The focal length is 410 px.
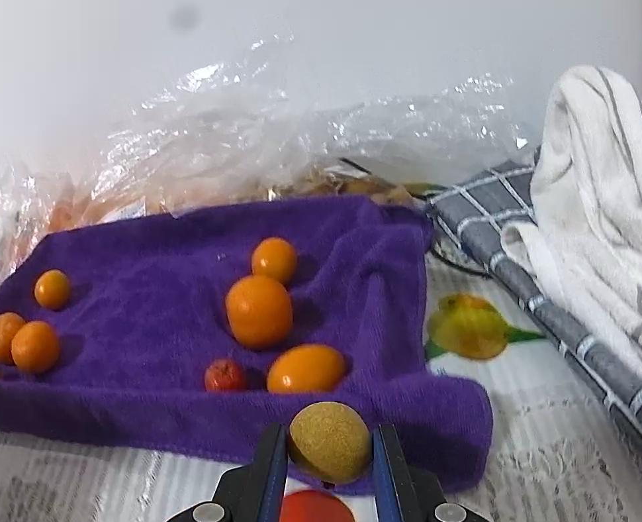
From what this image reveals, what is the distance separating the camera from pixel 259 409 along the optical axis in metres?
0.159

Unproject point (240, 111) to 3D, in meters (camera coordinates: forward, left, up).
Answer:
(0.377, 0.078, 0.148)

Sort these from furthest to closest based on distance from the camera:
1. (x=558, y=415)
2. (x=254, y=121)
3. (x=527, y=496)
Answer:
(x=254, y=121), (x=558, y=415), (x=527, y=496)

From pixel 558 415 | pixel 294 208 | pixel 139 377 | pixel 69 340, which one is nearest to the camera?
pixel 558 415

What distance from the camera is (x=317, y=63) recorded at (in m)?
0.395

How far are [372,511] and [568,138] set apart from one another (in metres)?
0.311

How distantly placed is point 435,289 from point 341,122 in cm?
15.0

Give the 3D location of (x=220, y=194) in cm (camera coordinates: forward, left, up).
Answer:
(35.0, 8.8, 6.0)

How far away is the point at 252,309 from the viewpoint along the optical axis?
218 mm

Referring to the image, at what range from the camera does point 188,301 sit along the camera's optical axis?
0.281 m

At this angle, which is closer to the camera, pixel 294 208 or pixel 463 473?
pixel 463 473

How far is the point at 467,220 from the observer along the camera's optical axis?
280 mm

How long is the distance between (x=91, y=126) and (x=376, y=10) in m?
0.343

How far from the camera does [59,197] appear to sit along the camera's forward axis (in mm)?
393

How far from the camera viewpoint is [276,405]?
0.159 meters

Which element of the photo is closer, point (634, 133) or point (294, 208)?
point (634, 133)

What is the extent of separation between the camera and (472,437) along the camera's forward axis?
14.9cm

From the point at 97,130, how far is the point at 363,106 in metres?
0.319

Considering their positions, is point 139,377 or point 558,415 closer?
point 558,415

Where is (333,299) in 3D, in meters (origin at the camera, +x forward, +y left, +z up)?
(0.247, -0.008, -0.023)

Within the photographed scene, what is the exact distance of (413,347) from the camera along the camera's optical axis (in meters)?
0.205

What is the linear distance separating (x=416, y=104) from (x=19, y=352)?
0.341 meters

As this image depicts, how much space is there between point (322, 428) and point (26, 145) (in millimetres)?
549
